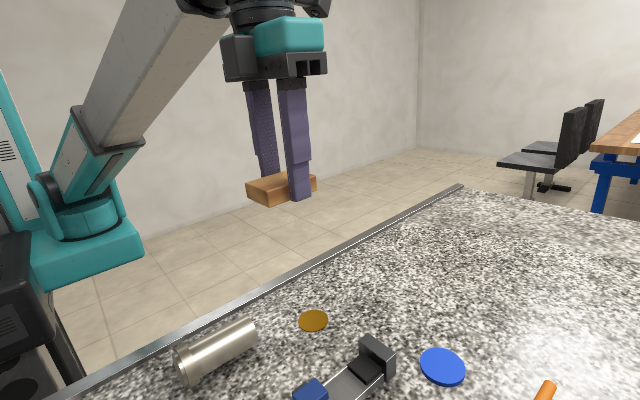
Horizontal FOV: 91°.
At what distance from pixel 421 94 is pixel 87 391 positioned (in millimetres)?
5686

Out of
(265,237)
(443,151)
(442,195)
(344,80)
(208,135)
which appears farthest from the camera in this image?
(443,151)

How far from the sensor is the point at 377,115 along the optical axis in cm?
488.8

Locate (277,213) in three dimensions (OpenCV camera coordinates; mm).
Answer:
(-465, 148, 3452)

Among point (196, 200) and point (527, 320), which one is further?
point (196, 200)

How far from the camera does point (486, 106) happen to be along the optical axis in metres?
4.632

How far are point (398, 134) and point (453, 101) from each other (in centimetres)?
96.8

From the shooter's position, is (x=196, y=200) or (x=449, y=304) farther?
(x=196, y=200)

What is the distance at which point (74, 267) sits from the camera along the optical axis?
0.803 m

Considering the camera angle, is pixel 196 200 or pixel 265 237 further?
pixel 196 200

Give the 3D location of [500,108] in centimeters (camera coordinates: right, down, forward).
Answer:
(257.5, -130.6, 449.8)

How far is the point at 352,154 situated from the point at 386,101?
1053mm

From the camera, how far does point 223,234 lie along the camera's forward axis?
307.6cm

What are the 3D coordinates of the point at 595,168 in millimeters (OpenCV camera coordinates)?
(1783, -204, 2040)

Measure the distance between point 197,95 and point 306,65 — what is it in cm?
320.0

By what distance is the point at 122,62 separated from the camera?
426mm

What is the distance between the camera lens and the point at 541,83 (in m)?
4.049

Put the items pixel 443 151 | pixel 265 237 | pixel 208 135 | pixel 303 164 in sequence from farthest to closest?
pixel 443 151, pixel 208 135, pixel 265 237, pixel 303 164

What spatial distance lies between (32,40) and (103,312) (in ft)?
6.640

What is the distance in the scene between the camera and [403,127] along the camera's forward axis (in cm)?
538.6

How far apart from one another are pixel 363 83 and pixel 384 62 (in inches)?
21.37

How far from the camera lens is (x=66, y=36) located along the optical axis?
240.2 cm

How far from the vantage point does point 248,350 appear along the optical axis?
57.2 cm
